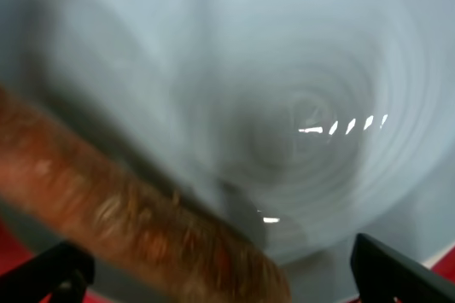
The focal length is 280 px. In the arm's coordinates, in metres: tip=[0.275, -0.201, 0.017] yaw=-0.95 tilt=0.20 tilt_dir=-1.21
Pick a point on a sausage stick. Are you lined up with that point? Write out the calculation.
Sausage stick: pixel (17, 154)
Going straight down, the gripper lands at: (221, 247)
Gap right in the image ≈ -0.045 m
Gap up in the image ≈ 0.047 m
Image right, in the arm's axes = (cos(yaw), sin(yaw)) = (cos(-0.95), sin(-0.95)) = (0.582, -0.813)
Image up, in the arm's axes = (-sin(yaw), cos(yaw)) = (0.813, 0.582)
Move = gap right · image right + gap up · image up = -0.045 · (0.582, -0.813) + 0.047 · (0.813, 0.582) = (0.012, 0.064) m
Goal = tip + move = (0.275, -0.201) + (0.012, 0.064) = (0.287, -0.137) m
Length of the move = √(0.012² + 0.064²) = 0.065 m
Lined up (within 0.02 m)? 0.065 ≥ 0.02, so no
